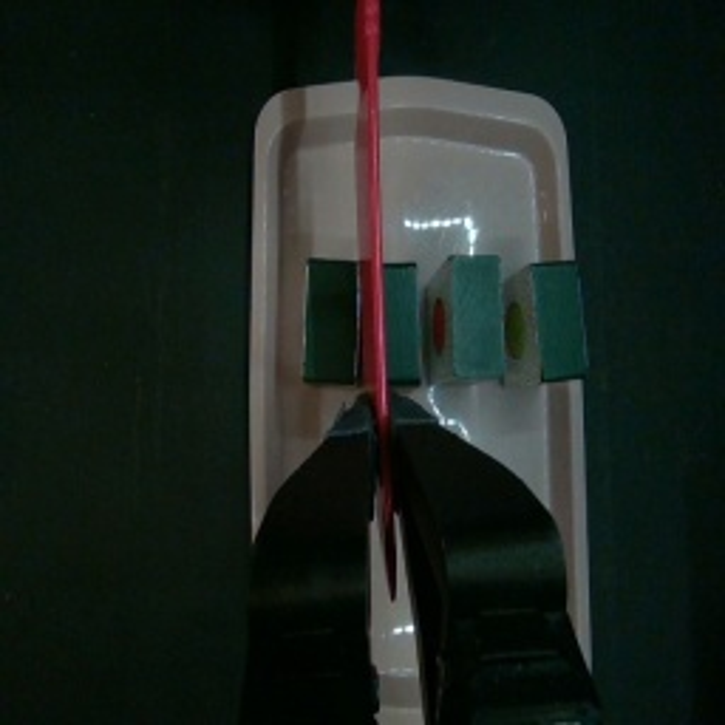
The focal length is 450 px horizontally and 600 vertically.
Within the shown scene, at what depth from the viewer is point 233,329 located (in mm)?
239

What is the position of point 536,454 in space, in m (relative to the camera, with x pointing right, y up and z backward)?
(0.098, -0.038, -0.248)

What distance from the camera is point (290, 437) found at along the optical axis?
23.8cm

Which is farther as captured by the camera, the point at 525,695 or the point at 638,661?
the point at 638,661

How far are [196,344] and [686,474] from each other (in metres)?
0.286

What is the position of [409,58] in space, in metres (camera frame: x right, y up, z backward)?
(0.028, 0.137, -0.265)

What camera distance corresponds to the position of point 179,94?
0.817 feet

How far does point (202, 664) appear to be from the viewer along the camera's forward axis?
8.75 inches

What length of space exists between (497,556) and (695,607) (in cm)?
26.0

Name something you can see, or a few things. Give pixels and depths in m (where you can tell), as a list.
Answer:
- tray (295, 171): 0.249 m
- sushi roll (346, 318)

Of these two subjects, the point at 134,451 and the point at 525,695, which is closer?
the point at 525,695

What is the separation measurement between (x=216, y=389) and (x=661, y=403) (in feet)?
0.841

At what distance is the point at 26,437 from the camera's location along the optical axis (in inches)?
8.85

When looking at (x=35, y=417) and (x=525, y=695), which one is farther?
(x=35, y=417)

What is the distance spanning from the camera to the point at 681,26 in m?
0.288

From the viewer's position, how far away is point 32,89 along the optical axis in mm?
243

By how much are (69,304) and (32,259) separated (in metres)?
0.027

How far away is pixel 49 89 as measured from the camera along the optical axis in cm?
24.4
